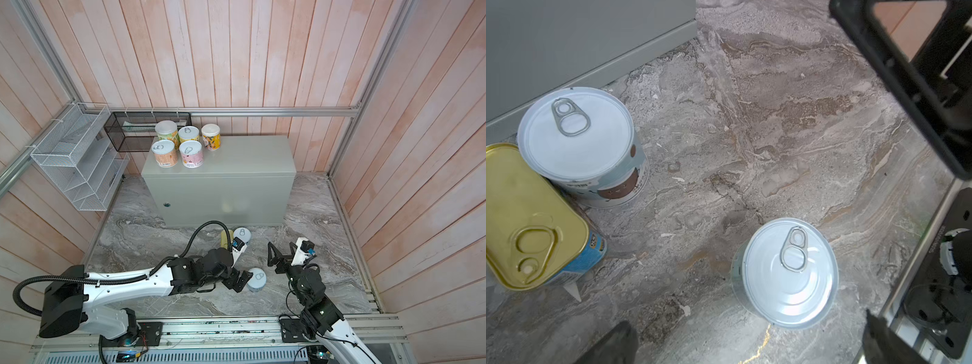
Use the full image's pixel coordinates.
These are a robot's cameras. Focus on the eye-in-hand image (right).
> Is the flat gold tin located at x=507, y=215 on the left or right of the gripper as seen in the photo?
left
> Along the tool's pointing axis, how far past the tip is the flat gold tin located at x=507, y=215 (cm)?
around 7.8 cm
